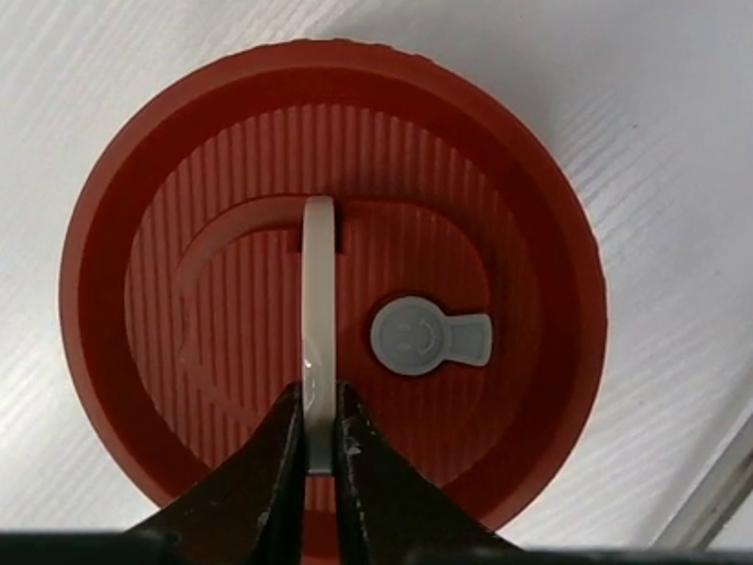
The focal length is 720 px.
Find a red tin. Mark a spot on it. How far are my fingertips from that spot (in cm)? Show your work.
Where the fingertips would meet: pixel (318, 392), depth ≈ 14.9 cm
Red tin: pixel (117, 308), depth ≈ 16.3 cm
Ahead = object depth − fingertip depth = 16.3 − 14.9 = 1.4 cm
Right of the fingertips ≈ -4.6 cm
Down from the fingertips ≈ -1.7 cm
Straight-line distance = √(ahead² + right² + down²) = √(1.4² + (-4.6)² + (-1.7)²) = 5.1 cm
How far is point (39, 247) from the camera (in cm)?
23.8
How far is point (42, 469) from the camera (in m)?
0.280
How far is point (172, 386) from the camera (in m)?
0.163
